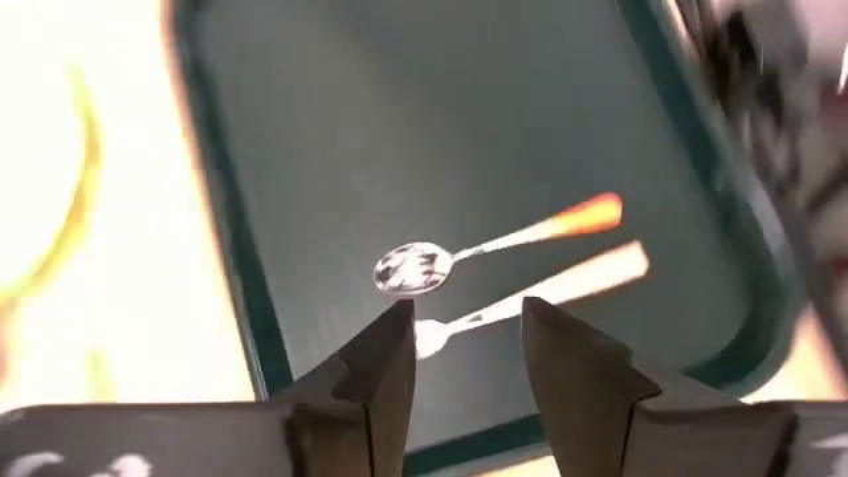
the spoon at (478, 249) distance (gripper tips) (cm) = 20.4
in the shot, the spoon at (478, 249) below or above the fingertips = above
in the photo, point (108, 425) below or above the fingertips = below
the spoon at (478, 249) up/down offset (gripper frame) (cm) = down by 5.6
